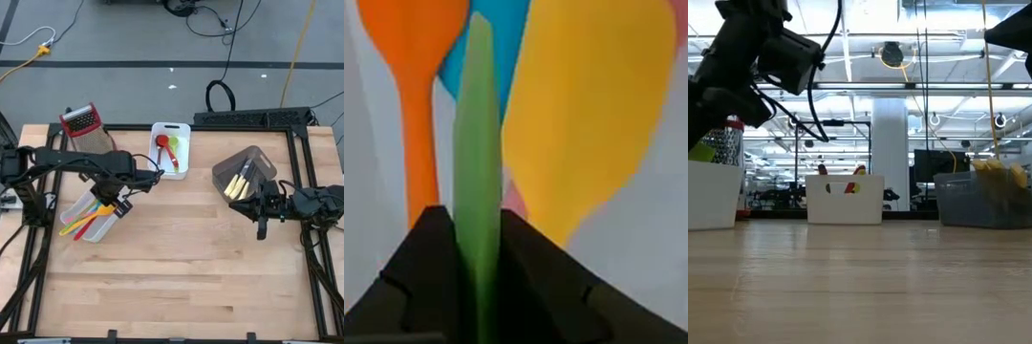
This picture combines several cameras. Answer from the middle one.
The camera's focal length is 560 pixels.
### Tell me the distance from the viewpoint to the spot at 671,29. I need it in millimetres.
It's 149 mm away.

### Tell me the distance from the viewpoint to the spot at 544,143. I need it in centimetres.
Maybe 15.2 cm.

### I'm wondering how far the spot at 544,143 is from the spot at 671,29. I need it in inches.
Around 1.7 in, point to point.

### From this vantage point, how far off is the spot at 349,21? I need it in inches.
Looks like 7.1 in.

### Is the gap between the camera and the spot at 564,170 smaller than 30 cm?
Yes

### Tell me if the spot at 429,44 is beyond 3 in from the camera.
Yes

